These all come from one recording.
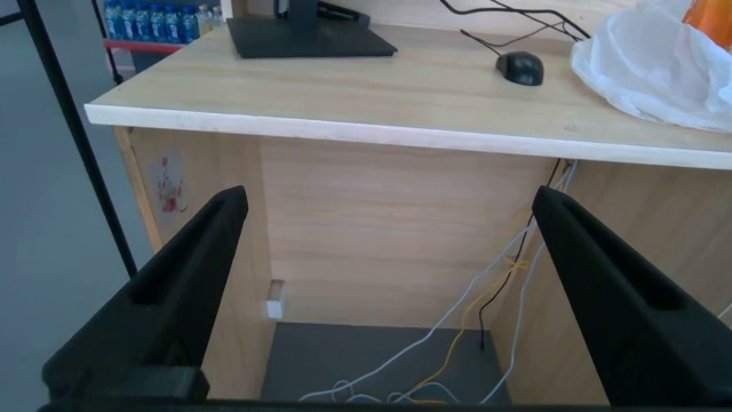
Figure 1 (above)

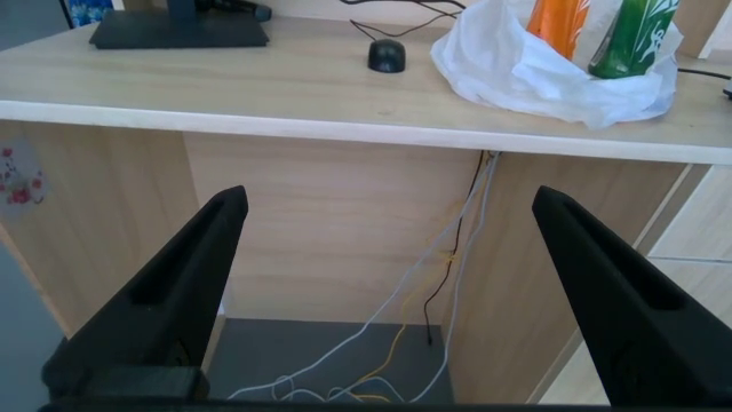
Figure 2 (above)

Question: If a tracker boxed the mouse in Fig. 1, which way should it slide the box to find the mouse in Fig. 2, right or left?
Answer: left

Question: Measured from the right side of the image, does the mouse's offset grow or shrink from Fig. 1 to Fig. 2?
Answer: grow

